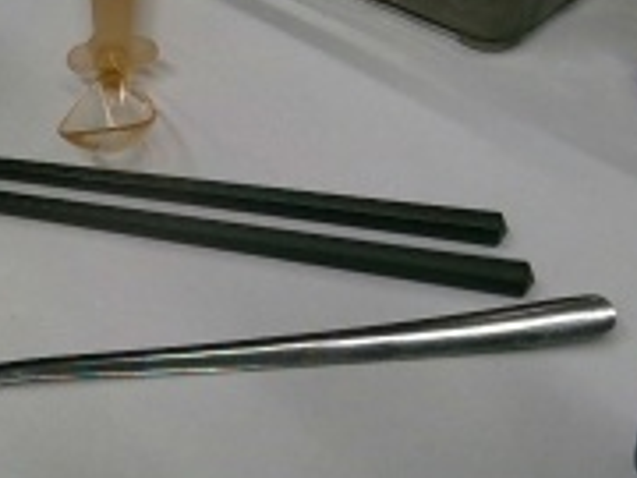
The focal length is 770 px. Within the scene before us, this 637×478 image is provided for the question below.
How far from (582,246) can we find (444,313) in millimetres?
37

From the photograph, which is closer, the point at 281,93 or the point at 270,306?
the point at 270,306

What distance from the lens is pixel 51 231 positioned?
0.618 feet

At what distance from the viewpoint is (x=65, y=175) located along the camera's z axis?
200 millimetres

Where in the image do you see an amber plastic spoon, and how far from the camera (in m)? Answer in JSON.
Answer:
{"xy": [111, 30], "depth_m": 0.242}

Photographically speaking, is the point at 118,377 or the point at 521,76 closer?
the point at 118,377

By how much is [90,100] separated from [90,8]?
0.055 meters

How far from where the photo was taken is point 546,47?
0.777ft

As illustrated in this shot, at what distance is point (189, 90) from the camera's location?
0.748 feet

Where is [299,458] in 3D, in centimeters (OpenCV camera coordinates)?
(-0.4, 4.2, 14.7)

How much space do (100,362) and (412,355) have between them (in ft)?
0.216

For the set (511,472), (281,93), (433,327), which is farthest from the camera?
(281,93)

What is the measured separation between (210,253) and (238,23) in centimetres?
10.1

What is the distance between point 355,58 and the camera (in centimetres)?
23.6

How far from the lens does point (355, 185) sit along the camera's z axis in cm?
19.8

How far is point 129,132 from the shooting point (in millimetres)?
212

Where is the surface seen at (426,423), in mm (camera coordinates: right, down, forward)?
(20, 36, 153)

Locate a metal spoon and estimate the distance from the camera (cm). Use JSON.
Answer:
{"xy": [242, 352], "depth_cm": 16.3}

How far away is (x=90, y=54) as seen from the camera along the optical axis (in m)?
0.236
